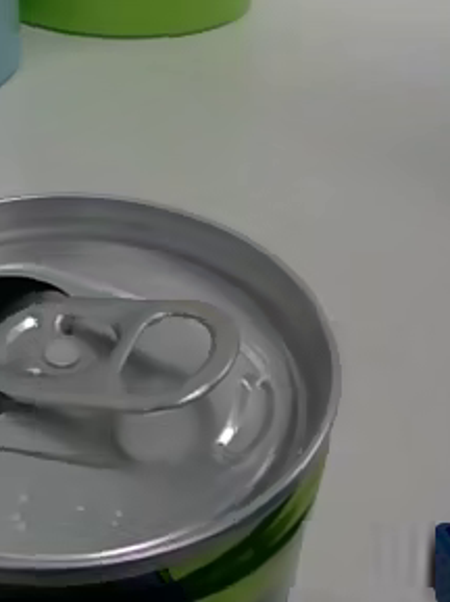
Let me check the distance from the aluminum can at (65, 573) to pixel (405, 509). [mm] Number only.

149

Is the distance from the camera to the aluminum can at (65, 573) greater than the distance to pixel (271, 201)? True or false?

false

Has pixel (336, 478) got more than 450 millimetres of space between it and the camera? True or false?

false

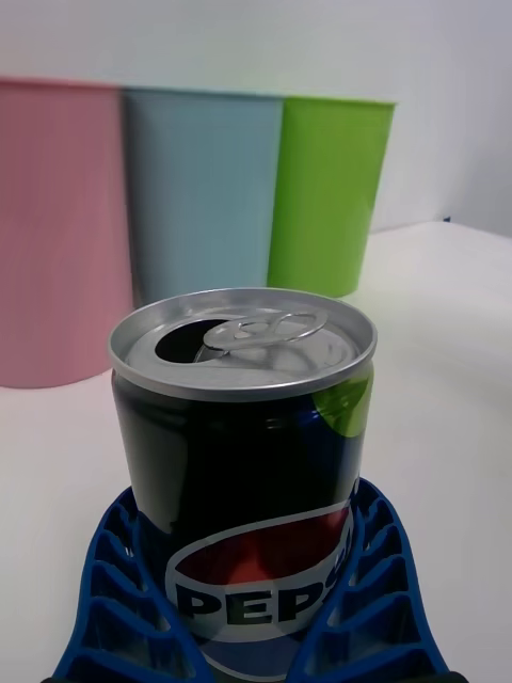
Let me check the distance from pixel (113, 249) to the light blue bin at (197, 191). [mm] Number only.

89

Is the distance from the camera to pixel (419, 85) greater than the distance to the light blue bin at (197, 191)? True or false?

true

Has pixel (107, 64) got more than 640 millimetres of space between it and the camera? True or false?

false

